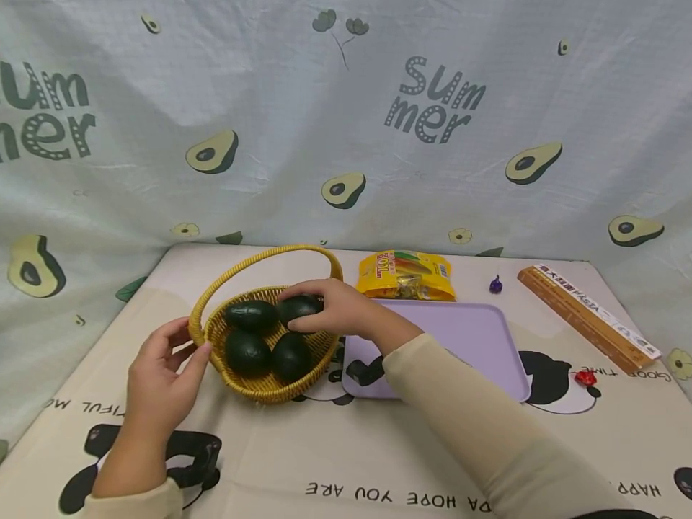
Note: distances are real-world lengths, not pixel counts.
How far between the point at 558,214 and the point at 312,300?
563 millimetres

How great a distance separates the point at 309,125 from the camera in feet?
1.997

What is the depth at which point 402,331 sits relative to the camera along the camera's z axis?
1.351ft

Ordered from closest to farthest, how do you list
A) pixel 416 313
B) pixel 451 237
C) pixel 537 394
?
pixel 537 394, pixel 416 313, pixel 451 237

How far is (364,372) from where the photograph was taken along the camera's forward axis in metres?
0.445

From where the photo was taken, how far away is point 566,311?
640 millimetres

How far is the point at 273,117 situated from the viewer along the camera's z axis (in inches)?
23.45

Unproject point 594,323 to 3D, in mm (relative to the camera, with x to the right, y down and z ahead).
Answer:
(460, 131, 608)

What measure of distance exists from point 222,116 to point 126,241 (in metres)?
0.295

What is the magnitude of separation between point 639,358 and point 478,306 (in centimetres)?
27.2

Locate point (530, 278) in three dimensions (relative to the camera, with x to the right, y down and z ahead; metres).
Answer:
(0.391, 0.046, 0.707)

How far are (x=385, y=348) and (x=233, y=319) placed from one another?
292 millimetres

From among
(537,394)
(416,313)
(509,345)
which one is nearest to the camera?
(537,394)

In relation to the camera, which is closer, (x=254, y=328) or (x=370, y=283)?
(x=254, y=328)

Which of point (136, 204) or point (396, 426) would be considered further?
point (136, 204)

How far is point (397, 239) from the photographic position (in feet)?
2.615

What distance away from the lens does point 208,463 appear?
433 millimetres

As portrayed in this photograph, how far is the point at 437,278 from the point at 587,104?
41.6 cm

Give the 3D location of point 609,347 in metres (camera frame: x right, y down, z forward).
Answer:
(0.468, 0.174, 0.583)

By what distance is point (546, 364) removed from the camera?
575 mm

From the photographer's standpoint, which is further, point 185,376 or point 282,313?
point 282,313

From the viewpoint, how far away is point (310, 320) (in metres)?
0.439

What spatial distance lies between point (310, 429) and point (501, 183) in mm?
599
